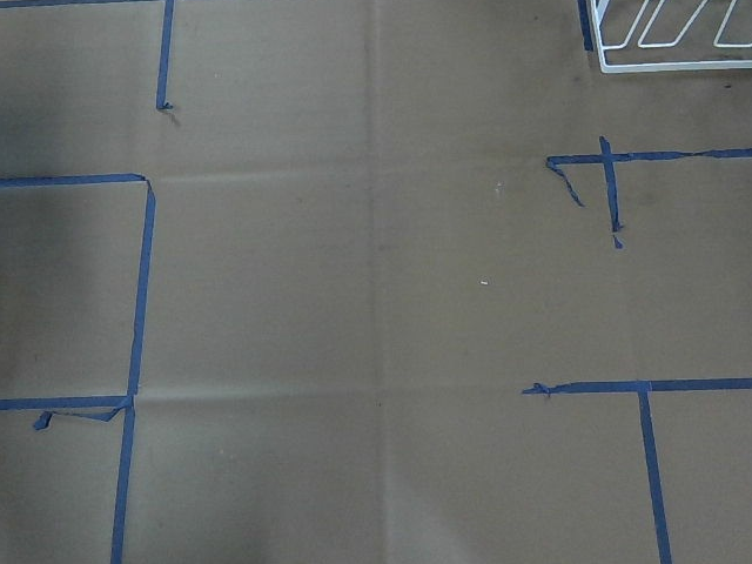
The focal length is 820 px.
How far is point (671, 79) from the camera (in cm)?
90.9
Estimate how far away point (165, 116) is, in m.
0.928
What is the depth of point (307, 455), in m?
0.769
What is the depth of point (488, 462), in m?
0.755
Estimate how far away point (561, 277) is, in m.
0.823
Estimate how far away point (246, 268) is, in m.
0.845
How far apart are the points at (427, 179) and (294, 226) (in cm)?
14.9
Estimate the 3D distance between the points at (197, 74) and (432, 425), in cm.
46.9
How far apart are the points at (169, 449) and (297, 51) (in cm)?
45.3
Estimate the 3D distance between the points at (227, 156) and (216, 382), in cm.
24.5
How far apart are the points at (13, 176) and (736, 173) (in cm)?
77.8
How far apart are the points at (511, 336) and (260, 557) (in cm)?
30.8
